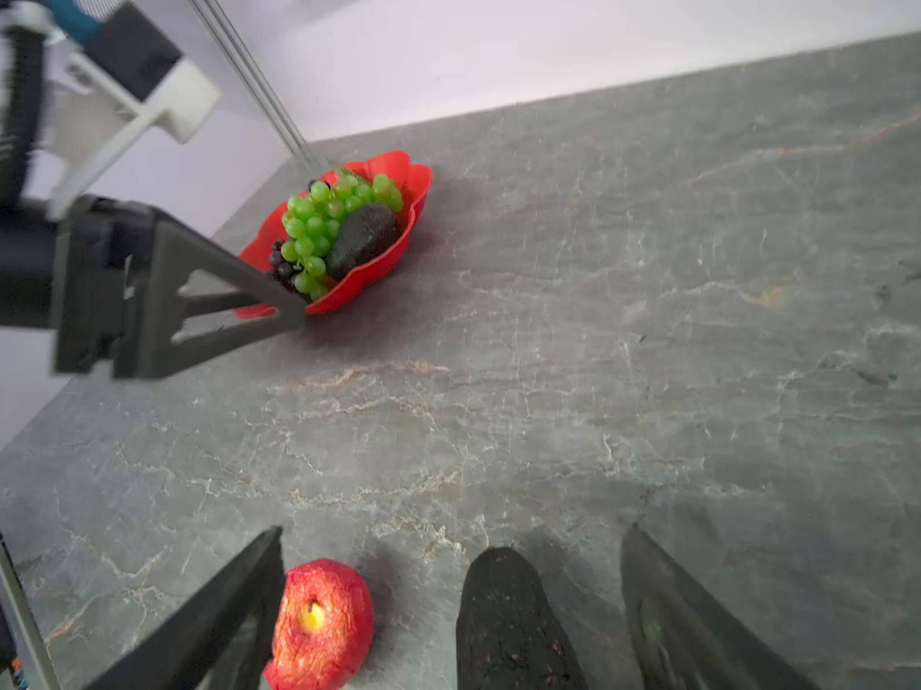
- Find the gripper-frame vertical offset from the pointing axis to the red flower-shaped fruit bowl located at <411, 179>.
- 1.4 inches up
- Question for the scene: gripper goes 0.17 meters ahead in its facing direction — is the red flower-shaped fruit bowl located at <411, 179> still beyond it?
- Yes
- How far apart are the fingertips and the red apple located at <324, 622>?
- ~5.3 inches
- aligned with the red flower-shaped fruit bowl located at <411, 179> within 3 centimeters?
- No
